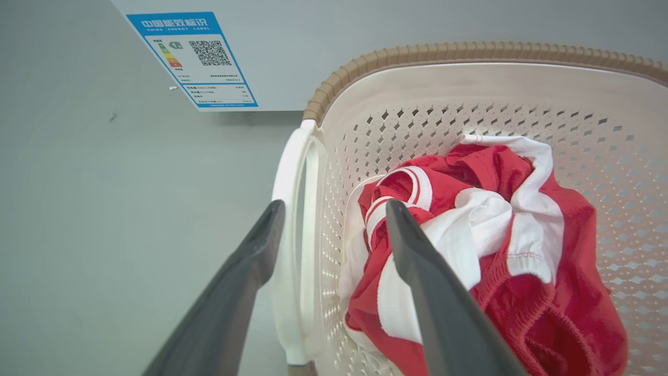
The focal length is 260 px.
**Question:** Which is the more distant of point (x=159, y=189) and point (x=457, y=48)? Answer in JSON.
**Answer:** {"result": "point (x=159, y=189)"}

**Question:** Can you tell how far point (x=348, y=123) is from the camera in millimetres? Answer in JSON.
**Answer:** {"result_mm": 185}

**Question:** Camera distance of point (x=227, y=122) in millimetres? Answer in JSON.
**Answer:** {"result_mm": 308}

